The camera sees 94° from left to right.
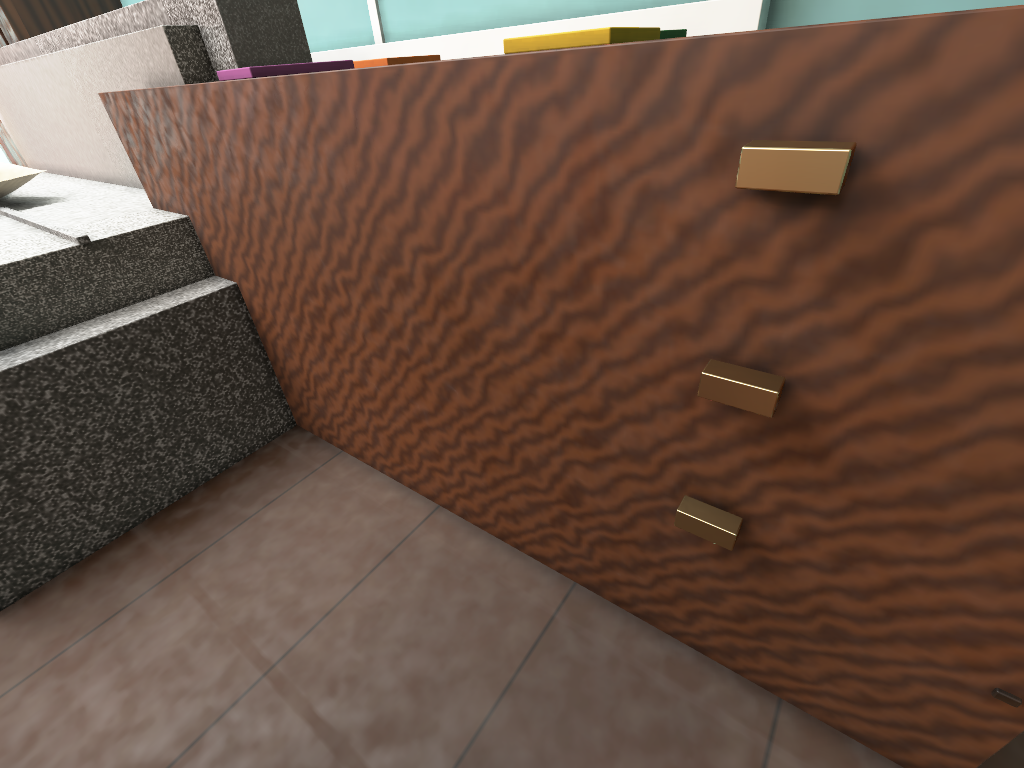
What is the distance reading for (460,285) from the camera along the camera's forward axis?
0.656m

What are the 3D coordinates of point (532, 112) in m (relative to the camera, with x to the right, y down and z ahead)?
(0.020, -0.269, 0.472)

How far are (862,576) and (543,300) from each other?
465 millimetres

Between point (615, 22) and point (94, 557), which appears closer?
point (615, 22)

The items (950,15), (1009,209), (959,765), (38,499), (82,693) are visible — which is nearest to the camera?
(950,15)

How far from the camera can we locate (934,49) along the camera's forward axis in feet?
0.975

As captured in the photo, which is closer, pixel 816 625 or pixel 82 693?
pixel 816 625

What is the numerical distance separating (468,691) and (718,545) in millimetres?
441

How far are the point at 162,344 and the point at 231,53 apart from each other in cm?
60.9

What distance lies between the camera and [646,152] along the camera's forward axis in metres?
0.427

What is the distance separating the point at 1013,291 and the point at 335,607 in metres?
0.975

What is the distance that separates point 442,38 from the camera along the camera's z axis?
1.088 metres

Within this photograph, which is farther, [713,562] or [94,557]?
[94,557]

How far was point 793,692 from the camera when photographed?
0.670 metres

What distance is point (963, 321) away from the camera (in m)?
0.355

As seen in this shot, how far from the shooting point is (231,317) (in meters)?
1.099

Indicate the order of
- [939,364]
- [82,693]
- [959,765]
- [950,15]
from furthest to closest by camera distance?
[82,693], [959,765], [939,364], [950,15]

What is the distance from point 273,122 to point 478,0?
2.050 ft

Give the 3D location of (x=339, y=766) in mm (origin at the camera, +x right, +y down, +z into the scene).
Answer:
(-241, 534, 665)

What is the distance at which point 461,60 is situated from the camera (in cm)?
48.9

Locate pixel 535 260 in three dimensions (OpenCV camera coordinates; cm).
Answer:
(2.8, -14.5, 56.0)

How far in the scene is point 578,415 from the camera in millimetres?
647

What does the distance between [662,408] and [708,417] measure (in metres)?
0.052
